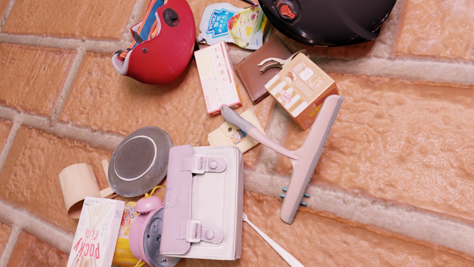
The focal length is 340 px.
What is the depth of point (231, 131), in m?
0.697
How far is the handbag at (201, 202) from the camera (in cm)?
62.2
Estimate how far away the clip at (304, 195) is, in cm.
62.5
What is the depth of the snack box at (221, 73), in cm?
75.6
